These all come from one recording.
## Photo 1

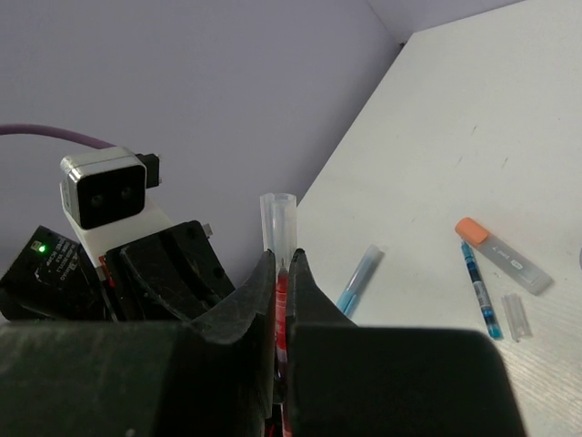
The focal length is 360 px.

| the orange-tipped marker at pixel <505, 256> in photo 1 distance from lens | 36.5 cm |
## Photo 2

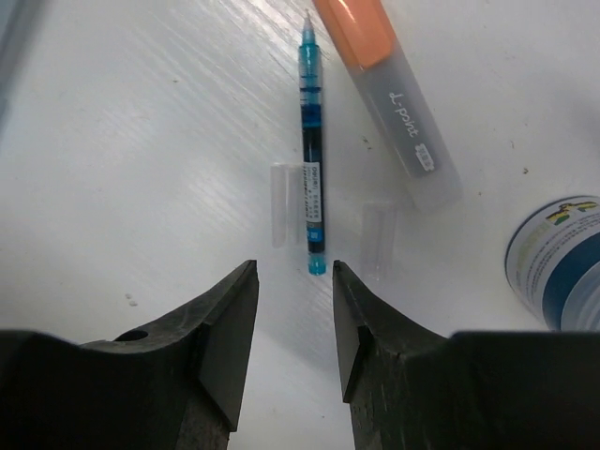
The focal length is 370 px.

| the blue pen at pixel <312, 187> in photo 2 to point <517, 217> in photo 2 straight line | 10.4 cm |
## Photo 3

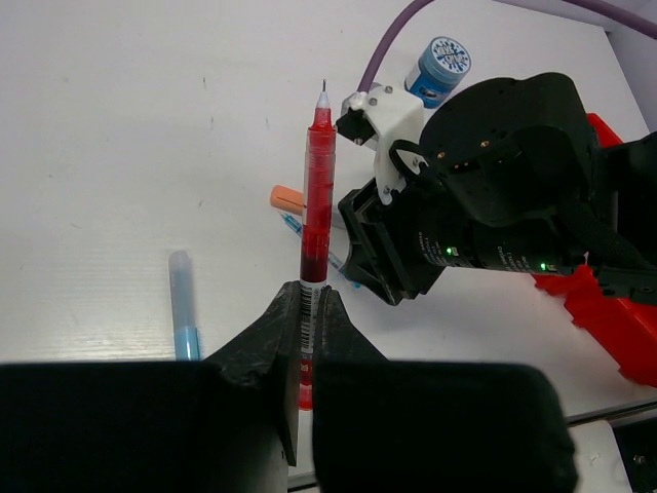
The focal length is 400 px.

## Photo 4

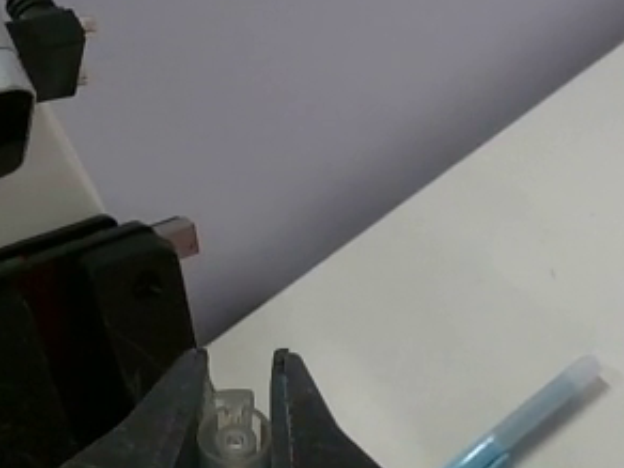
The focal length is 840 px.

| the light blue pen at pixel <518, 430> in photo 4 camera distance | 47.8 cm |
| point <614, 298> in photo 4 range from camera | 53.2 cm |
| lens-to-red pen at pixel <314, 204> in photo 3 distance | 13.3 cm |
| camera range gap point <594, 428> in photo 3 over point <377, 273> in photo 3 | 15.7 cm |
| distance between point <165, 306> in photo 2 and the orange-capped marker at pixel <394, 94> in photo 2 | 16.8 cm |
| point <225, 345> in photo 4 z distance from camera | 69.6 cm |
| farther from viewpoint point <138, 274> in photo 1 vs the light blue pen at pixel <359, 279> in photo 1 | the light blue pen at pixel <359, 279> in photo 1 |
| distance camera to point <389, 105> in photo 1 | 69.8 cm |
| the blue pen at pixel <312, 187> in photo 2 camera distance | 17.7 cm |
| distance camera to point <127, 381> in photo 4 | 19.0 cm |
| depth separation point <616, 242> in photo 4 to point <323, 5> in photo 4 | 11.1 cm |
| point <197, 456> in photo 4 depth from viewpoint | 11.7 cm |
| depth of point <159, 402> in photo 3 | 3.2 cm |
